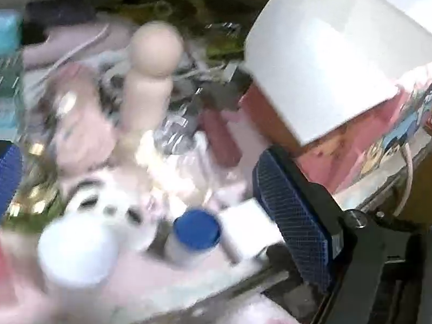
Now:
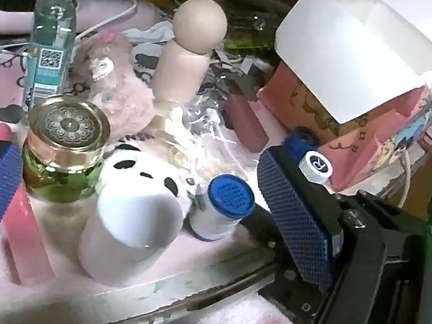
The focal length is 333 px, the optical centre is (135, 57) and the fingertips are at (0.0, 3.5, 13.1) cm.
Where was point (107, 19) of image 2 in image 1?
[77, 46]
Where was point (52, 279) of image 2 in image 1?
[21, 305]
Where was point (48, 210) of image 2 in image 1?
[16, 245]
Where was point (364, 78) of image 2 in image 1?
[331, 91]
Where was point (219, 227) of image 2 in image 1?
[184, 251]
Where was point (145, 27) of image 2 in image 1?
[120, 46]
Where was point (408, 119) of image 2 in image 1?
[391, 123]
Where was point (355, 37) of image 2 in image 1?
[324, 43]
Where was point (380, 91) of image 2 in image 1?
[348, 106]
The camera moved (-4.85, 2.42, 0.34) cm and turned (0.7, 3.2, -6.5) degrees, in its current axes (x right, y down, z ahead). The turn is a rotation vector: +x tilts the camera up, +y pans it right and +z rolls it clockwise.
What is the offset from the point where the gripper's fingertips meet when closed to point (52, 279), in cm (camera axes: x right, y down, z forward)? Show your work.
In image 1: (21, 305)
Lens distortion: too large to triangulate
Depth ≈ 13.0 cm
Right of the camera ≈ -4.0 cm
Down from the camera ≈ 10.7 cm
Offset = (right, down, depth) - fingertips = (-4.0, 10.7, 13.0) - (0.0, 3.5, 13.1) = (-4.0, 7.2, -0.1) cm
If I closed now, would that point be between the fingertips? no
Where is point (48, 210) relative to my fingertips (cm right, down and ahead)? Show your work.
In image 1: (16, 245)
Lens distortion: too large to triangulate
Depth ≈ 17.2 cm
Right of the camera ≈ -5.0 cm
Down from the camera ≈ 8.8 cm
Offset = (right, down, depth) - fingertips = (-5.0, 8.8, 17.2) - (0.0, 3.5, 13.1) = (-5.0, 5.3, 4.1) cm
If I closed now, would that point be between the fingertips? no
